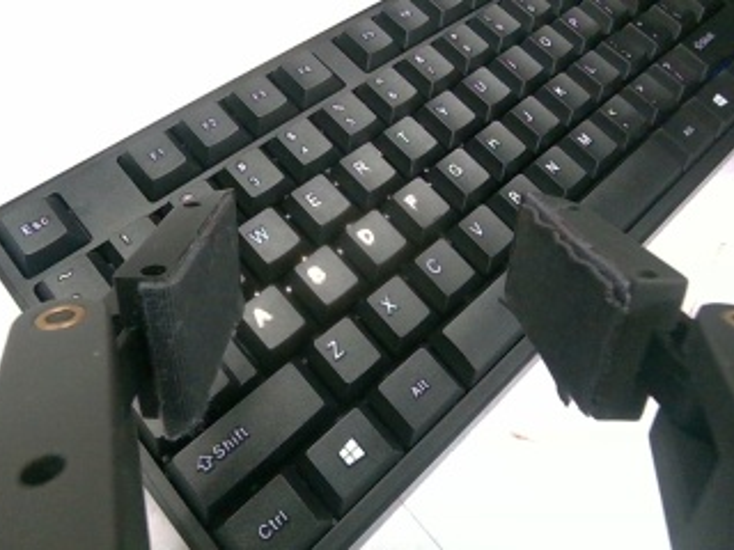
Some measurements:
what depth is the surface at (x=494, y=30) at 0.185 metres.
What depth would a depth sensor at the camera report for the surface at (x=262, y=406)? 0.120 metres.
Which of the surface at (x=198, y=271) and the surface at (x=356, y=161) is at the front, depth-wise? The surface at (x=198, y=271).
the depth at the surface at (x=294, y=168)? 0.149 metres.
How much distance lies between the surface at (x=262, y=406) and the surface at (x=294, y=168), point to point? 0.071 metres.
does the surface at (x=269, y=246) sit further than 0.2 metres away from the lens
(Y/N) N.
